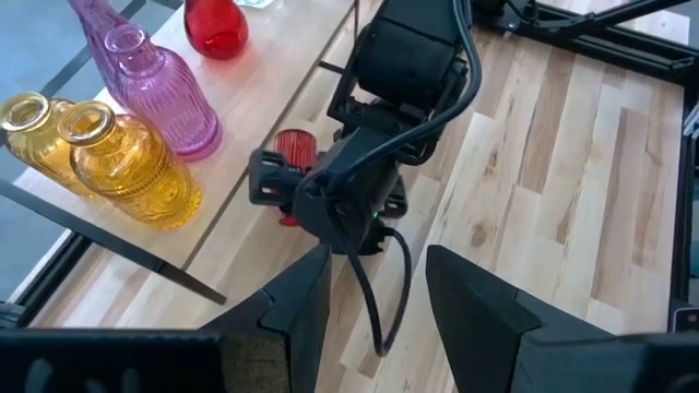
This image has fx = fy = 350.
Query: Distance of the point at (654, 318) from the lens?
(A) 446mm
(B) 211mm
(C) 99mm
(D) 47mm
Result: A
Query: If you measured from the camera, how much farther would the point at (196, 112) be than the point at (306, 314)?
(A) 248mm
(B) 116mm
Result: A
Query: the camera and the point at (295, 24) less than 350mm apart?
(A) Yes
(B) No
Result: B
Query: the point at (239, 259) vs the point at (70, 217), which is further away
(A) the point at (239, 259)
(B) the point at (70, 217)
Result: A
Query: What's the depth to the point at (62, 310)?
(A) 293mm
(B) 430mm
(C) 199mm
Result: B
Query: How far is the point at (295, 24) away from the point at (70, 217)?
(A) 320mm
(B) 157mm
Result: A
